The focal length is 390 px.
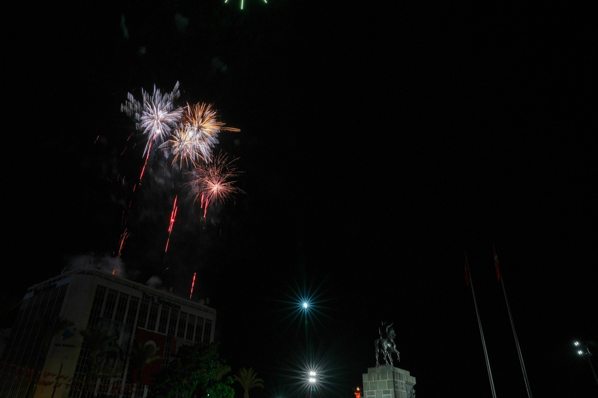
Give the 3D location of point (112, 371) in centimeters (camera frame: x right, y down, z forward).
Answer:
(-2721, 2517, 5725)

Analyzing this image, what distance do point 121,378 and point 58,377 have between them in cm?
1059

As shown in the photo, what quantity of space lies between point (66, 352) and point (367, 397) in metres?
52.4

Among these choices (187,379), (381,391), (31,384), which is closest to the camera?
(381,391)

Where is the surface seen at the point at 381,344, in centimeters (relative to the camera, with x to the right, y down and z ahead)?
(483, 854, 2302)

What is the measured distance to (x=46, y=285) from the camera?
2616 inches

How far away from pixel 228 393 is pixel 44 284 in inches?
2011

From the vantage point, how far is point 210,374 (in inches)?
1203

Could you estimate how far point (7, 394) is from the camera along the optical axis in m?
54.4

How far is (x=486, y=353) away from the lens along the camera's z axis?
24.2 meters

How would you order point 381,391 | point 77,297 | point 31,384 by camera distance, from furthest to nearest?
point 77,297 > point 31,384 > point 381,391

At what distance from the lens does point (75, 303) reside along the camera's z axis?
59.5 m

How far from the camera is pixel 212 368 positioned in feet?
101

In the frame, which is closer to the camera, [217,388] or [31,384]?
[217,388]

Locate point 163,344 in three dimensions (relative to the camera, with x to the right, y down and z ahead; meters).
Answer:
(-24.23, 26.01, 70.31)

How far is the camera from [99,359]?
196 ft

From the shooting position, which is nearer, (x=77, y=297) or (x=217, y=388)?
(x=217, y=388)

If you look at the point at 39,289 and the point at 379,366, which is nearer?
the point at 379,366

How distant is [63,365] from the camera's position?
55.9 meters

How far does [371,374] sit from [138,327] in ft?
184

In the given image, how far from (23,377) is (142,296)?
2160 cm

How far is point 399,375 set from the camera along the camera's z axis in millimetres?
22250

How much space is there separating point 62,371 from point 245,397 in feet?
87.8
